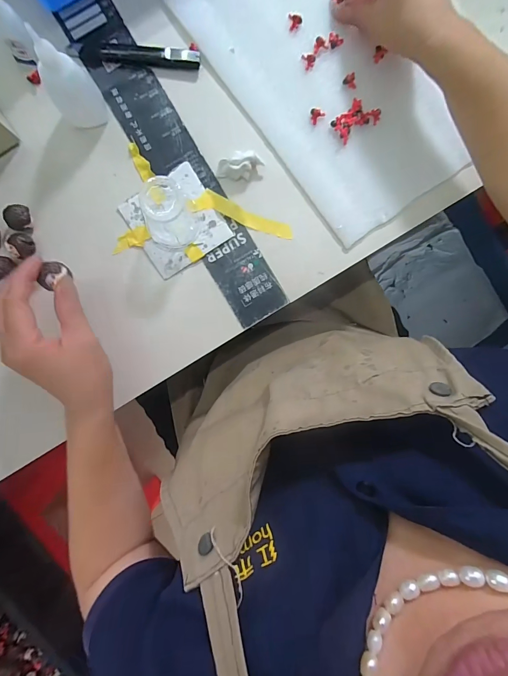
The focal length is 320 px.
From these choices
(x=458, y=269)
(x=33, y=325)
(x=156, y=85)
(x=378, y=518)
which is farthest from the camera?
(x=458, y=269)

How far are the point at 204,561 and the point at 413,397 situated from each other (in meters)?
0.17

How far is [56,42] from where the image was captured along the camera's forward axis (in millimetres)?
329

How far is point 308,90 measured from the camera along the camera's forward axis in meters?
0.34

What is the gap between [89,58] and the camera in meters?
0.34

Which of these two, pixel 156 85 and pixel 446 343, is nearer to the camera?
pixel 156 85

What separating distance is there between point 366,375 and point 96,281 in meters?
0.29

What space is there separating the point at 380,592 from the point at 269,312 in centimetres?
25.7

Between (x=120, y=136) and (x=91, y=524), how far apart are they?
15.40 inches

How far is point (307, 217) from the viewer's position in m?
0.35

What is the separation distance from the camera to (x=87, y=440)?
28.3 centimetres

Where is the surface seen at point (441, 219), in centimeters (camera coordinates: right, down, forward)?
(58.9, -37.3, 101.1)

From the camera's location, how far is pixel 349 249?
35.6 centimetres

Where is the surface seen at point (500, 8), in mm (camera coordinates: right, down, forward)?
(272, -364, 355)

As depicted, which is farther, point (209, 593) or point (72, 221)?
point (72, 221)

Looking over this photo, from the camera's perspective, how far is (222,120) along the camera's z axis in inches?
13.56

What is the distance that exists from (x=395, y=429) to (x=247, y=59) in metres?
0.39

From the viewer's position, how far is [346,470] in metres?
0.21

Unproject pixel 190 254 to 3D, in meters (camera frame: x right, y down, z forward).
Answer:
(-0.068, -0.090, 0.346)

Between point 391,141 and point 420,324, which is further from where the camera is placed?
point 420,324

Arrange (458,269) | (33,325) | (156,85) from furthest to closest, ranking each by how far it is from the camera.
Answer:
(458,269) > (156,85) > (33,325)

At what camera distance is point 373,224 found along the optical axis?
35.7cm

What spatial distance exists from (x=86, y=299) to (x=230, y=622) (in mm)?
307
